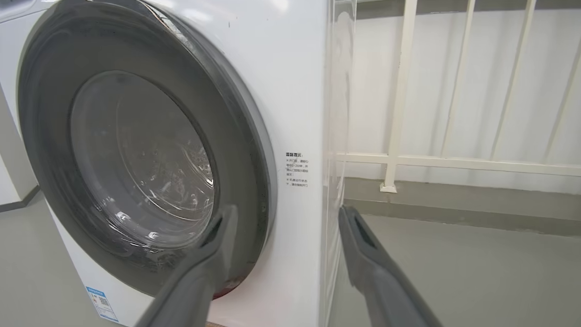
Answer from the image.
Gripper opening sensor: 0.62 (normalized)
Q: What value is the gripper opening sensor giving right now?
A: The gripper opening sensor reads 0.62 (normalized).
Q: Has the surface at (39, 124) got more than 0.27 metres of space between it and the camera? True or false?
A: true
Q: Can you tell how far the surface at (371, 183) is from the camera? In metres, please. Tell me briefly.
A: Looks like 1.364 metres.
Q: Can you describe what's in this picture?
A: A white front-loading washing machine with a dark round door stands on a grey floor near a white railing, with two dark gripper fingers in the foreground.
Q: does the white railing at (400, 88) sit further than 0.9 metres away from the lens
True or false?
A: true
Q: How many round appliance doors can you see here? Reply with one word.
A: One
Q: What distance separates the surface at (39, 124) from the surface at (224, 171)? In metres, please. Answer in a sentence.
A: The distance is about 0.367 metres.
